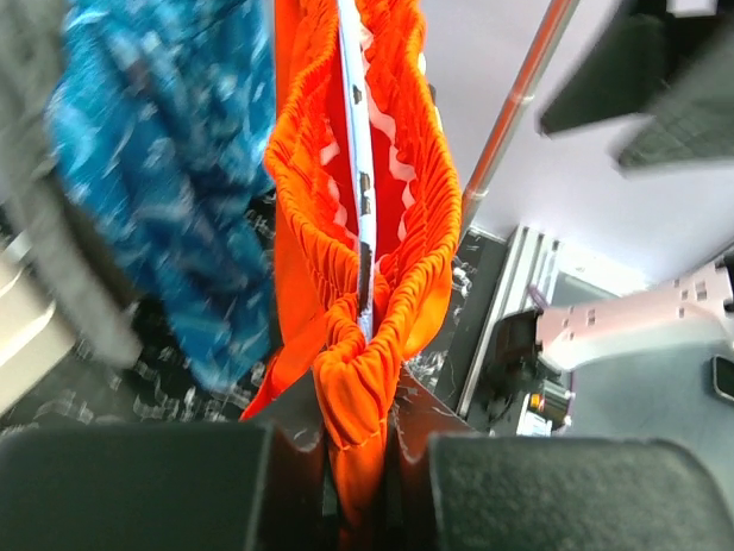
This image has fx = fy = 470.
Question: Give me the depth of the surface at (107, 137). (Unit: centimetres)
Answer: Approximately 33.5 centimetres

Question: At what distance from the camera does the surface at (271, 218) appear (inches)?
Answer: Approximately 30.2 inches

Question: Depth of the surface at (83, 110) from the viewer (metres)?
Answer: Approximately 0.318 metres

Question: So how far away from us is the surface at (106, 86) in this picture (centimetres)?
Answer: Approximately 32.0 centimetres

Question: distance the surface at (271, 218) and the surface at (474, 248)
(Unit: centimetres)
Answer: Approximately 34.8 centimetres

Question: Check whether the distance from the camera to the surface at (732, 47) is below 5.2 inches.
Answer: No

